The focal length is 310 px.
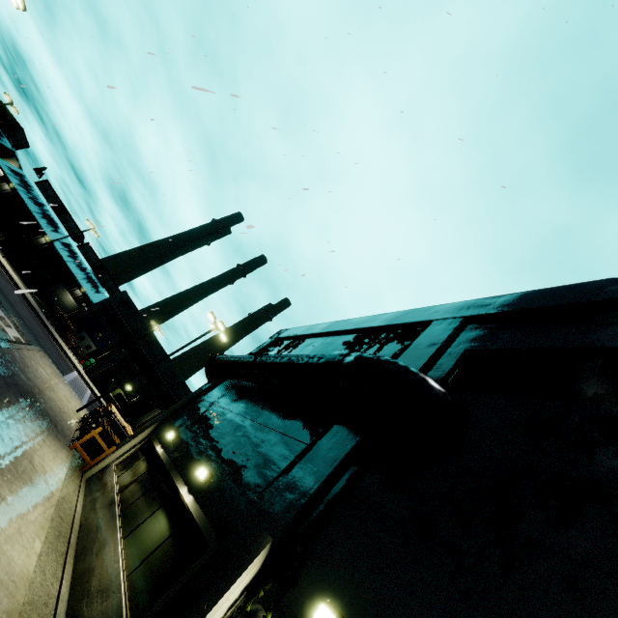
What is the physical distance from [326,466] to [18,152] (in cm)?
8001

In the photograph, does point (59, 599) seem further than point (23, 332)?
No

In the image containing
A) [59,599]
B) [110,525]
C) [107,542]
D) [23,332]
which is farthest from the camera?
[23,332]

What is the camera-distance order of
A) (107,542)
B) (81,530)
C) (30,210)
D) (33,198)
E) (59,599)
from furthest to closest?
1. (33,198)
2. (30,210)
3. (81,530)
4. (107,542)
5. (59,599)

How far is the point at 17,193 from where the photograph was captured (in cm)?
4403

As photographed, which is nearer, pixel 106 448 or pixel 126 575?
pixel 126 575

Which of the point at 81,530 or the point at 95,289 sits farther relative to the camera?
the point at 95,289

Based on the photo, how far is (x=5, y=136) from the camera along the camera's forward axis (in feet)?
145

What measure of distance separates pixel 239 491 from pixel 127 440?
9463 millimetres

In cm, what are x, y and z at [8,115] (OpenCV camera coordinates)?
(-4384, -2821, 4503)

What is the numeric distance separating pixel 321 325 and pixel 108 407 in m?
13.3

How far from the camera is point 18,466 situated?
7.49m

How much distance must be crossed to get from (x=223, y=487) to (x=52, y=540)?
4.21 m

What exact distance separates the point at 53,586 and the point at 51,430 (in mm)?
7343

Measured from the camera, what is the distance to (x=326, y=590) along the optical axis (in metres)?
3.83

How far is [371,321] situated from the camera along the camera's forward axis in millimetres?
11680

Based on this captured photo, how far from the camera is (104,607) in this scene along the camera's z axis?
213 inches

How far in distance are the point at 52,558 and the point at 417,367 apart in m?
9.00

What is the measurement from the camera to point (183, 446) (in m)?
10.2

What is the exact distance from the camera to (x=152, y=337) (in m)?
49.8

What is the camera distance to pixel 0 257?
34.2 meters

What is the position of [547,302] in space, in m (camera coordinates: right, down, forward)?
(5.26, -0.14, 6.82)

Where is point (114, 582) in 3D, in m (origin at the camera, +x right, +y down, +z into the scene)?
(-3.69, 5.19, 5.86)
